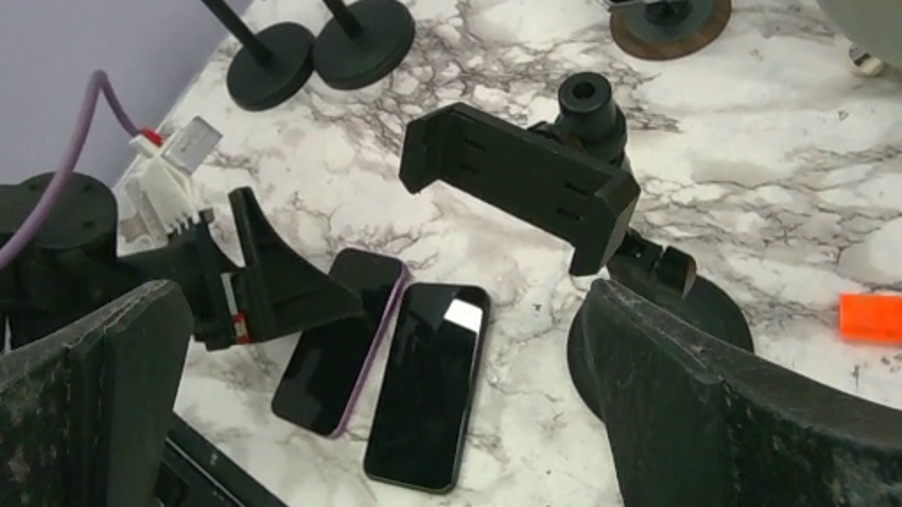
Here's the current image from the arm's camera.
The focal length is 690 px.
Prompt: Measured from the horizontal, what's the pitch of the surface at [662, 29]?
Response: 7 degrees

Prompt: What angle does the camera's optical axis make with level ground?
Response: 56 degrees

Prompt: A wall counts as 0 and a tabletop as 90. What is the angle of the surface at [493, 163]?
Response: 45 degrees

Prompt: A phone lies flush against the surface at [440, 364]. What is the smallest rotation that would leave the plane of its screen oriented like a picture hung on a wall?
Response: 89 degrees

